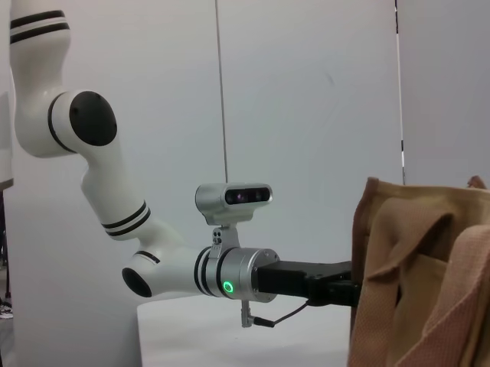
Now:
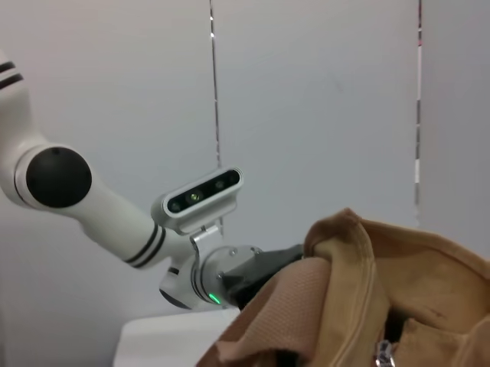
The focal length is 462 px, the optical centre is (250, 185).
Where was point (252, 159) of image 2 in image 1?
[255, 146]
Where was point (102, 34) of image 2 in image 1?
[118, 27]
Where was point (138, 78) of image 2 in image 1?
[151, 68]
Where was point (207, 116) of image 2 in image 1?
[214, 105]
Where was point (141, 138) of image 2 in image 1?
[153, 124]
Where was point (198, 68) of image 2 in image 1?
[206, 61]
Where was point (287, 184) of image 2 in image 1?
[288, 170]
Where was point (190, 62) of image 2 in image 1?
[198, 55]
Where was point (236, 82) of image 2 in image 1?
[240, 74]
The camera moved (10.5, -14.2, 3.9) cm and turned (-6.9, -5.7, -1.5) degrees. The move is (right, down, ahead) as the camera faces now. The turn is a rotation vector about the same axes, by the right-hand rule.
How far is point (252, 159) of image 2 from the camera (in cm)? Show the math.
In image 1: (255, 146)
Lens distortion: small
Corrected for the turn = (255, 146) rotated by (6.9, 5.7, 1.5) degrees = (304, 89)
Parallax in y = 89 - 159 = -70 px
Pixels from centre = 89 - 185 = -96 px
Depth = (focal length · move down - pixels from centre · move ahead) / parallax = (462 · (-14.2) - (-96) · 3.9) / (-70) = (-6560.4 - (-374.4)) / (-70) = -6186 / (-70) = 88.4 cm
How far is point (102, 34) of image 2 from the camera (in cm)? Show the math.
In image 1: (118, 27)
Lens distortion: small
Corrected for the turn = (118, 27) rotated by (6.9, 5.7, 1.5) degrees = (166, -37)
Parallax in y = -37 - 34 = -71 px
Pixels from centre = -37 - 185 = -222 px
Depth = (focal length · move down - pixels from centre · move ahead) / parallax = (462 · (-14.2) - (-222) · 3.9) / (-71) = (-6560.4 - (-865.8)) / (-71) = -5694.6 / (-71) = 80.2 cm
